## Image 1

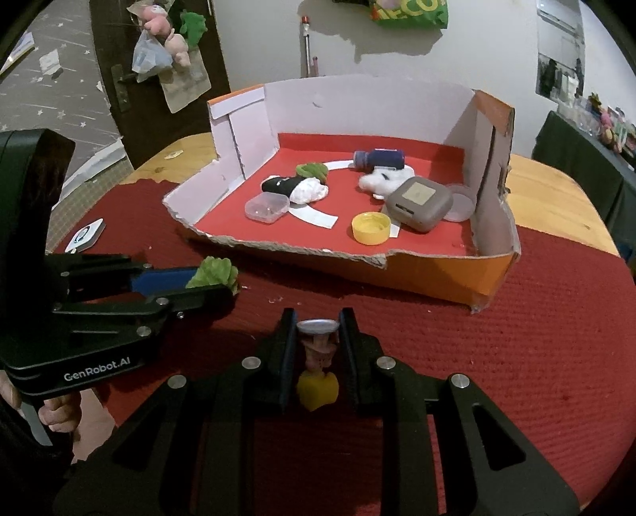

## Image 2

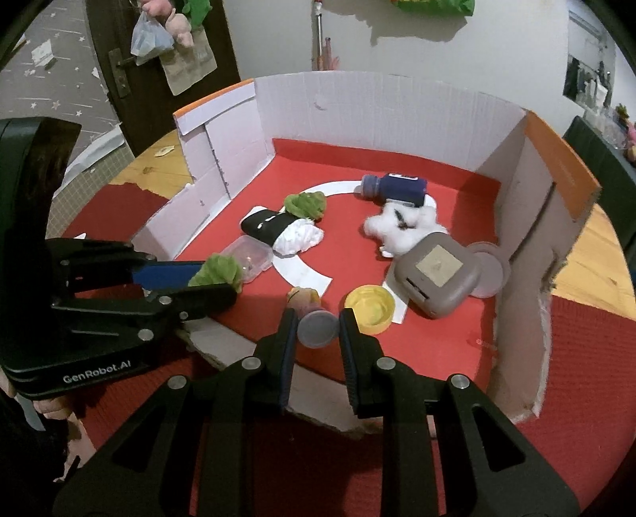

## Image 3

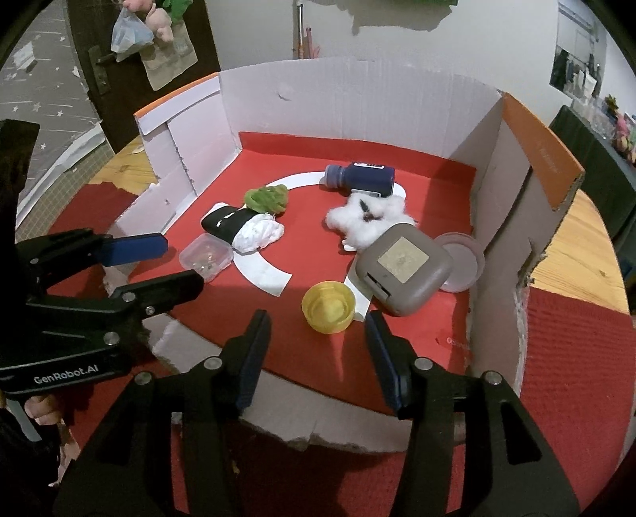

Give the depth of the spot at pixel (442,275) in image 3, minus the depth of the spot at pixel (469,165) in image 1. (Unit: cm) -10.5 centimeters.
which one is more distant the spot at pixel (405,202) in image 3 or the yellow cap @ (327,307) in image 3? The spot at pixel (405,202) in image 3.
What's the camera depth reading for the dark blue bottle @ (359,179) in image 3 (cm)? 18.9 centimeters.
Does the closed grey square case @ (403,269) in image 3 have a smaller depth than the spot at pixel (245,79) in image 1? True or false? True.
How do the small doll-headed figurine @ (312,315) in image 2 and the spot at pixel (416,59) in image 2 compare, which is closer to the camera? The small doll-headed figurine @ (312,315) in image 2.
